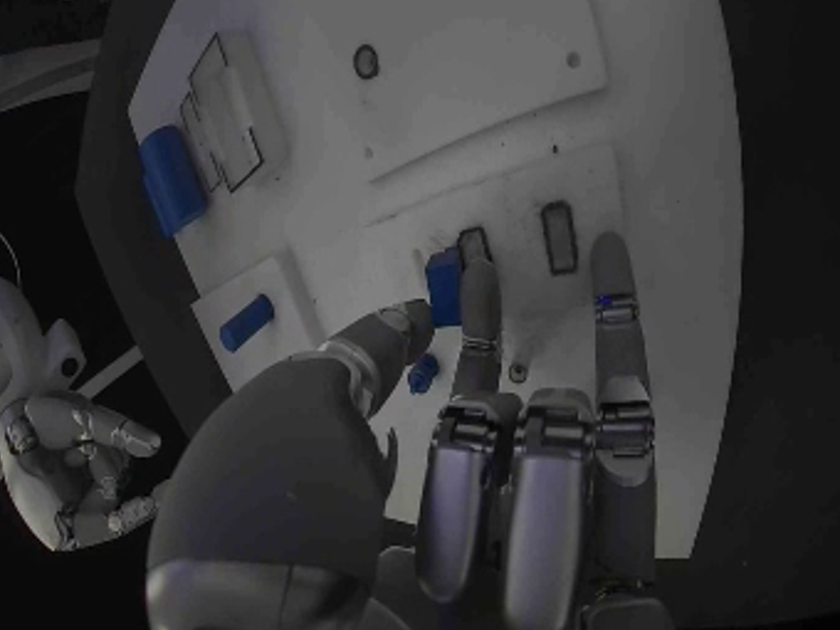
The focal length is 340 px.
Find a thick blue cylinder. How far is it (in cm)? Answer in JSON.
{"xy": [171, 176], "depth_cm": 19.4}
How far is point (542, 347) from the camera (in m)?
0.158
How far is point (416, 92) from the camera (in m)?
0.120
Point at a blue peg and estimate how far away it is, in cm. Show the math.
Pixel: (245, 322)
Edges: (223, 343), (270, 303)
Span in pixels = √((270 − 223)² + (343 − 303)²) = 62 px
True span ≈ 3.9 cm
Distance from the camera = focal length × true span ÷ span in pixels = 340 × 3.9 ÷ 62 = 21.4 cm
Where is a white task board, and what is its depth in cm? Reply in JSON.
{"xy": [475, 13], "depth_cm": 9.6}
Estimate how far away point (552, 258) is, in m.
0.127
